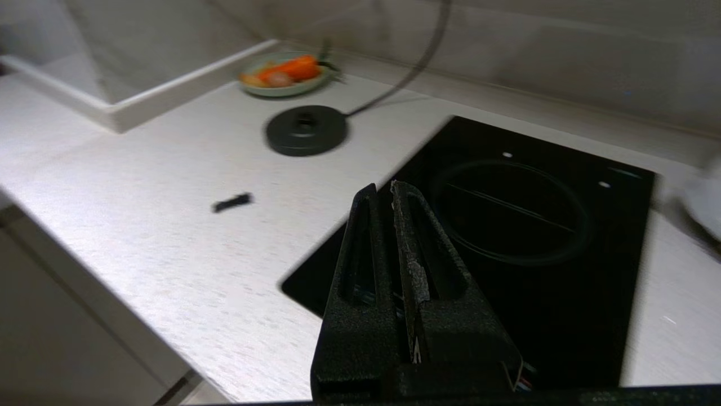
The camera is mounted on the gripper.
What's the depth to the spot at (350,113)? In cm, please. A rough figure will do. 63 cm
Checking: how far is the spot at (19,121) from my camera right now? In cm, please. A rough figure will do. 65 cm
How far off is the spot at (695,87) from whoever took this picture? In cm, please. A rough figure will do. 46 cm
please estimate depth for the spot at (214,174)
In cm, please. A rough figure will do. 51 cm
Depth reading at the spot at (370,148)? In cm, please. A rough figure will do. 55 cm
